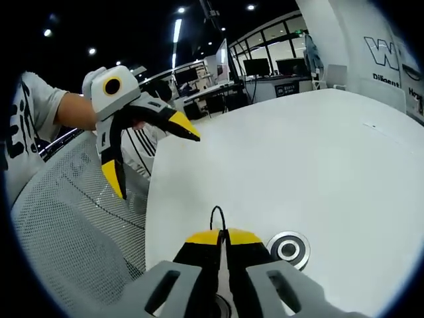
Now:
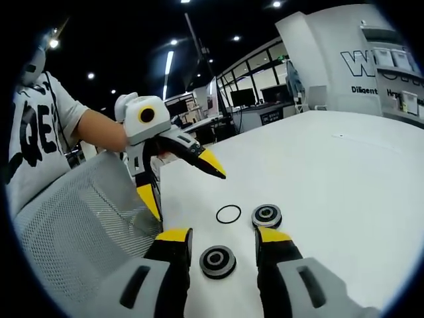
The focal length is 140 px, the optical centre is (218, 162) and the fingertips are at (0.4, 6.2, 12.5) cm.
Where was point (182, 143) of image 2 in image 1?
[153, 108]
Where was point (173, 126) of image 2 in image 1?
[146, 93]
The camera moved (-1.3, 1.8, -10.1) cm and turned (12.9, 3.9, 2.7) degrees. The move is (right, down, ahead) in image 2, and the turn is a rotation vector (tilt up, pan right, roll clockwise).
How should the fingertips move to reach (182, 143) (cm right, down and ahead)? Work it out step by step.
Match in image 1: (153, 108)
Lens distortion: too large to triangulate
Depth: about 21.0 cm
Right of the camera = (x - centre x) * depth / focal length = (182 - 218) * 21.0 / 140 = -5.4 cm
Down from the camera = (y - centre y) * depth / focal length = (143 - 162) * 21.0 / 140 = -2.9 cm
Offset = (right, down, depth) - fingertips = (-5.4, -2.9, 21.0) - (0.4, 6.2, 12.5) = (-5.8, -9.1, 8.5) cm
Would the fingertips close on that exact spot? no
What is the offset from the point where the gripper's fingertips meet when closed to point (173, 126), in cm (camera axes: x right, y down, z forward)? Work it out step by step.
Match in image 1: (146, 93)
Lens distortion: too large to triangulate
Depth: about 23.3 cm
Right of the camera: about -7.8 cm
Down from the camera: about -6.4 cm
Offset = (right, down, depth) - fingertips = (-7.8, -6.4, 23.3) - (0.4, 6.2, 12.5) = (-8.2, -12.6, 10.8) cm
Would the fingertips close on that exact spot? no
